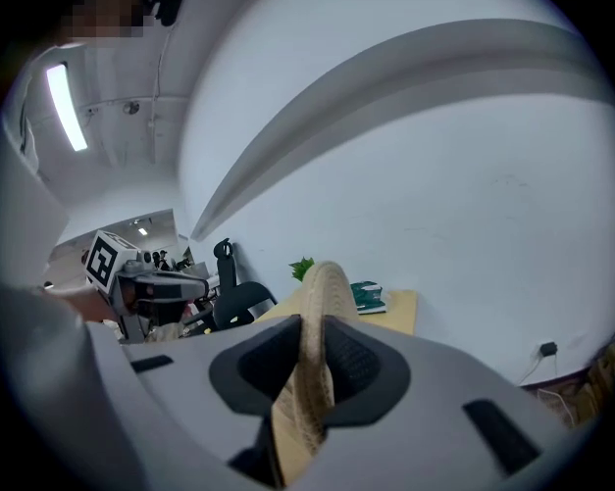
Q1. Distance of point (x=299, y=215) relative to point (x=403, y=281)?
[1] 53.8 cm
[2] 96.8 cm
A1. [1]

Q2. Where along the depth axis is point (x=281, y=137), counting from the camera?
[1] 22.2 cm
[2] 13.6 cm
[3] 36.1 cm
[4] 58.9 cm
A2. [4]

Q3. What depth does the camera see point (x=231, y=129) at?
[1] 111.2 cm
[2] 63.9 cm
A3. [2]

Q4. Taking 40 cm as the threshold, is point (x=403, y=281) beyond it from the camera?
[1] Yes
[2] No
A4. [1]

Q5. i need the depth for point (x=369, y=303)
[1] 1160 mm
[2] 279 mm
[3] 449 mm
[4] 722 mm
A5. [3]

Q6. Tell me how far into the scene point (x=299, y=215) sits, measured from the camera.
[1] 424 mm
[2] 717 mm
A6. [2]

